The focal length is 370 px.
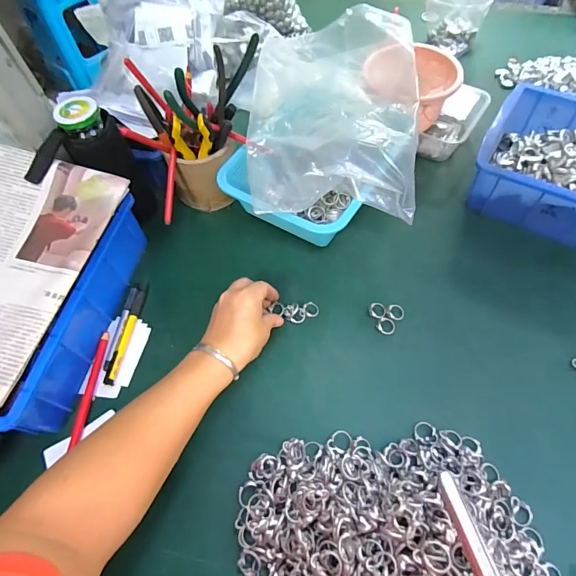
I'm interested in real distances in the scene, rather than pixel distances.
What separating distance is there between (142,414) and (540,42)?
957 mm

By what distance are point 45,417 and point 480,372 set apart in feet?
1.58

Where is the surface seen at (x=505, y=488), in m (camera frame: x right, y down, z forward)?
(0.208, 0.191, 0.347)

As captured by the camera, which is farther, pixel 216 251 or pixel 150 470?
pixel 216 251

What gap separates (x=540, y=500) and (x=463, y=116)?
1.931 ft

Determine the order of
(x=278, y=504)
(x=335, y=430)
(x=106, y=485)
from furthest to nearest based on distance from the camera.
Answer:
(x=335, y=430), (x=278, y=504), (x=106, y=485)

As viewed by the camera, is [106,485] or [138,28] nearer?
[106,485]

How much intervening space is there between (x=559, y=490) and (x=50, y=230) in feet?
1.93

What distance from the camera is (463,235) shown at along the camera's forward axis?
51.0cm

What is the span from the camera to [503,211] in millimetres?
505

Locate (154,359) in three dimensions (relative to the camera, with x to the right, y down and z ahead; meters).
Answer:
(-0.159, 0.085, 0.454)

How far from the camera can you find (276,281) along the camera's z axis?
497 millimetres

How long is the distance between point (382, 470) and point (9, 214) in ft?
1.57

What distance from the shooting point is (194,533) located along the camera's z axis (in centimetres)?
35.7

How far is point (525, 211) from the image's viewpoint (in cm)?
48.8

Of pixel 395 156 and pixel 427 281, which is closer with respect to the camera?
pixel 395 156

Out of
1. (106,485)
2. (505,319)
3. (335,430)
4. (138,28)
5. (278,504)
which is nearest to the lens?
(106,485)

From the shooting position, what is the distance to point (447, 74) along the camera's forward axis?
22.88 inches

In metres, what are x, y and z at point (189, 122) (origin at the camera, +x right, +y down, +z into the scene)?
(-0.114, -0.191, 0.438)

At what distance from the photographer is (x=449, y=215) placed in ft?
1.75

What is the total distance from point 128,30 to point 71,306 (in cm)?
43.0

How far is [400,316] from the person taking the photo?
457 millimetres

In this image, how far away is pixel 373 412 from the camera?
0.40 m
